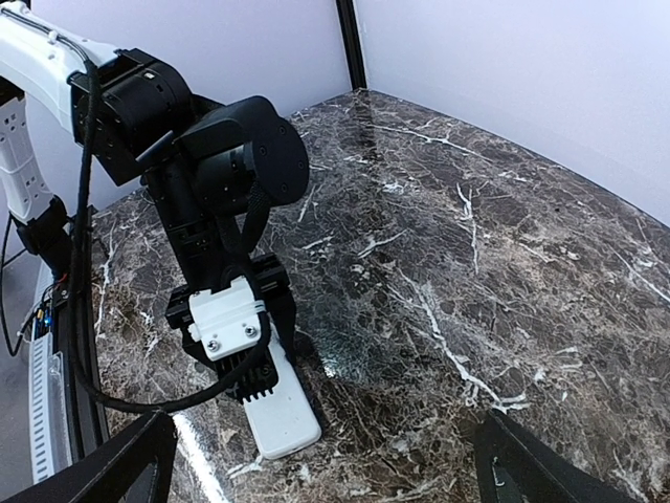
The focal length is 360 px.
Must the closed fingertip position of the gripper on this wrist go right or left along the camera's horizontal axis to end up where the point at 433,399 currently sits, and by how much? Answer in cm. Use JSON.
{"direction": "right", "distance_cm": 9.2}

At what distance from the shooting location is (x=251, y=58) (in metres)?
0.713

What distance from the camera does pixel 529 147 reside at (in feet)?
1.779

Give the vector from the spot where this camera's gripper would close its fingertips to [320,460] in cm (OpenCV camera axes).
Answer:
(-0.4, 11.6, 16.4)

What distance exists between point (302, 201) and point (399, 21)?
477 millimetres

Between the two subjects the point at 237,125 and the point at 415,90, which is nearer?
the point at 237,125

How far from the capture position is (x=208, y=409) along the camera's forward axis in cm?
30.8

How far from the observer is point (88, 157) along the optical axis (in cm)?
19.4

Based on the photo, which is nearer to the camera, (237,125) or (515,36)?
(237,125)

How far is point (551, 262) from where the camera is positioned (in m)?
0.351

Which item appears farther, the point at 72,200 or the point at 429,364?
the point at 72,200

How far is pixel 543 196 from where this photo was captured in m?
0.430

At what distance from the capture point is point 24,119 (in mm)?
327

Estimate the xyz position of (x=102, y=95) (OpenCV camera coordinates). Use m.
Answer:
(-0.142, -0.100, 0.184)

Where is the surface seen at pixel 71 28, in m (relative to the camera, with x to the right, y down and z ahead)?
(-0.482, -0.425, 0.471)

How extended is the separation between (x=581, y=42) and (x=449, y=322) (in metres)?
0.439

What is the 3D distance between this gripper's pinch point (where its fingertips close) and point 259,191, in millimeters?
144

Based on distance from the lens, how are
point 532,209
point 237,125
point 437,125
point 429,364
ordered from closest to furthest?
point 237,125 → point 429,364 → point 532,209 → point 437,125

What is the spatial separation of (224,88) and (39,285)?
21.98 inches

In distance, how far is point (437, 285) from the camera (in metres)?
0.364

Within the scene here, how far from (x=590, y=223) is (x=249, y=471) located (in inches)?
18.84

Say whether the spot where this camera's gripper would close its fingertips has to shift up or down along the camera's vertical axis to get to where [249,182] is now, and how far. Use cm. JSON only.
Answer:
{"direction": "up", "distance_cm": 9.2}

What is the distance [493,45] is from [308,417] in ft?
2.012

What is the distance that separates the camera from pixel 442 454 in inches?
9.54

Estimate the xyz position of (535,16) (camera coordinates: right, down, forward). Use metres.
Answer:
(0.317, -0.356, 0.396)

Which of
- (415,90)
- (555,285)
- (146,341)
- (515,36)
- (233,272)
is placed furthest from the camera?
(415,90)

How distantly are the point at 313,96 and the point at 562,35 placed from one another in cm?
60.5
